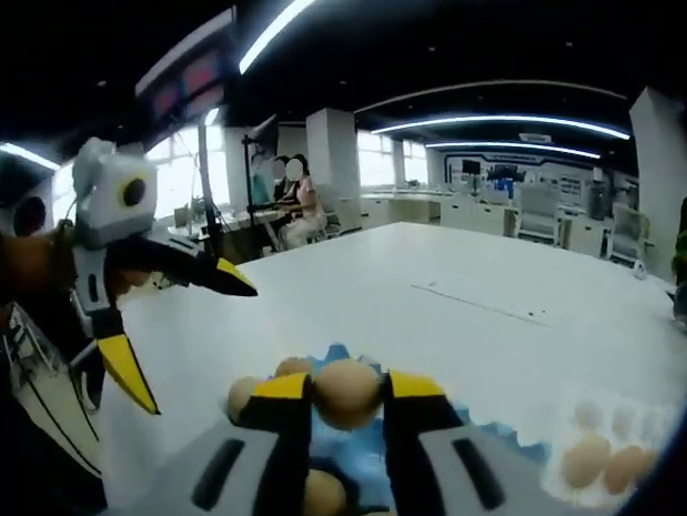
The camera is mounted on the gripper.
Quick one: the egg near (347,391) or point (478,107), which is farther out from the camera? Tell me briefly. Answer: Point (478,107) is further away.
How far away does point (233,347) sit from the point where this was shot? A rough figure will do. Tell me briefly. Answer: Roughly 0.3 metres.
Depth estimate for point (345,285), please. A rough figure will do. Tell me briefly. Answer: Maybe 0.5 metres.
